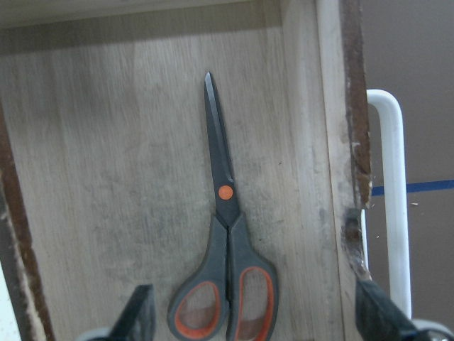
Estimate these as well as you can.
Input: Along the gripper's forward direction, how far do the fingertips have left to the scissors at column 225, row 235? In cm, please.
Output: 6.8 centimeters
